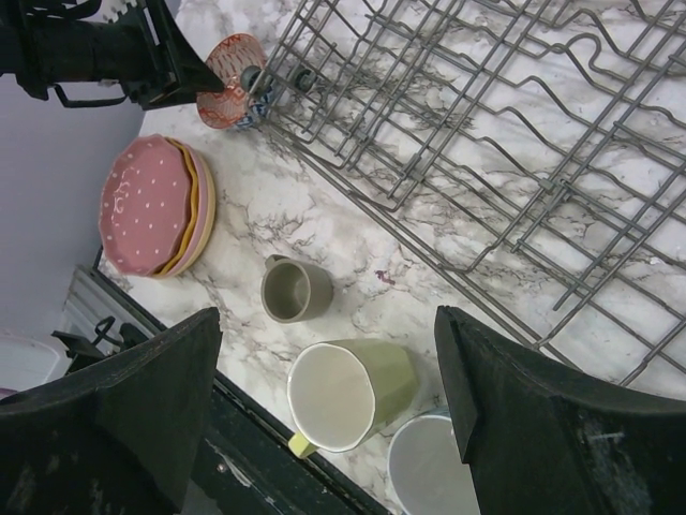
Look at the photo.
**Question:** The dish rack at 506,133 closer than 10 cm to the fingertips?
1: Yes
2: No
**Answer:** 2

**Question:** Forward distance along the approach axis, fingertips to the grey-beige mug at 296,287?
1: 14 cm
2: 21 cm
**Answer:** 2

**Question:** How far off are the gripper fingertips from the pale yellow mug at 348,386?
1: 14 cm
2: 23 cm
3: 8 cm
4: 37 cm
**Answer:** 2

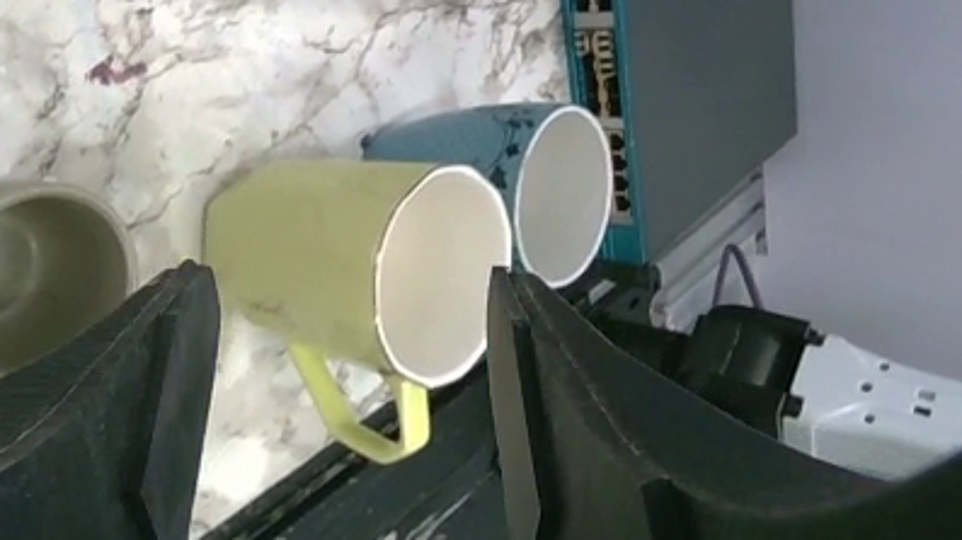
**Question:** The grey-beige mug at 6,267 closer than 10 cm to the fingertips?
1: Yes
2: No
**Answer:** 2

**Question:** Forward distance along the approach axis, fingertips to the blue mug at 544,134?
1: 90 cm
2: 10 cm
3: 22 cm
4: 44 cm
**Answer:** 3

